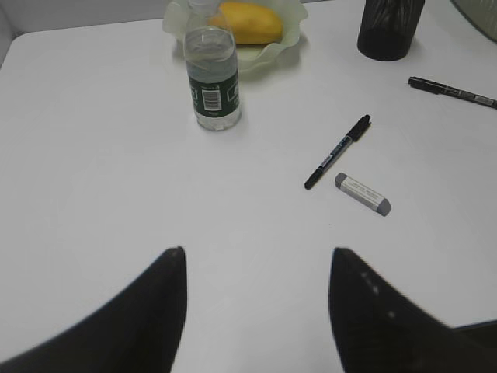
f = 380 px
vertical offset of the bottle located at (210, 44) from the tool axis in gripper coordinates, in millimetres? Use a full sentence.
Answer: The TCP, moving up or down in the tool frame to center on the bottle located at (210, 44), needs to go 52 mm up.
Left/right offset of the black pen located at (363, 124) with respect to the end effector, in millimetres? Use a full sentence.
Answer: Seen from the wrist camera, the black pen located at (363, 124) is offset from the fingertips by 138 mm to the right.
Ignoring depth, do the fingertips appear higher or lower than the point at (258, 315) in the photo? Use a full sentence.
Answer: The fingertips are higher in the photo.
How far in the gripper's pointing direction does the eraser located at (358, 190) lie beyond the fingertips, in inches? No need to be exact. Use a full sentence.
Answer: In the pointing direction, the distance still to close between the jaws and the eraser located at (358, 190) is 11 in.
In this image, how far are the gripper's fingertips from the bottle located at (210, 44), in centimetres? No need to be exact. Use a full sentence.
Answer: Right now, the bottle located at (210, 44) is 33 cm from the gripper tips.
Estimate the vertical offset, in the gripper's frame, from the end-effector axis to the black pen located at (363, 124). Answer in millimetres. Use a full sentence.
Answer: The TCP, moving up or down in gripper coordinates to center on the black pen located at (363, 124), needs to go 44 mm down.
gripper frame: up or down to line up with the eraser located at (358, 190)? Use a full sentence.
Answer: For pointing at the eraser located at (358, 190), the required vertical shift in gripper coordinates is down.
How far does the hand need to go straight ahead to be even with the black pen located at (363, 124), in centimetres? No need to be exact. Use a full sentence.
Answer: The along-axis distance from the fingertips to the black pen located at (363, 124) works out to 37 cm.
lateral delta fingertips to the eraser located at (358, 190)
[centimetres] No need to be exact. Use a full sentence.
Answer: Measured left/right from the fingertips, the eraser located at (358, 190) sits 11 cm to the right.
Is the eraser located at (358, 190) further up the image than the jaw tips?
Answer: Yes.
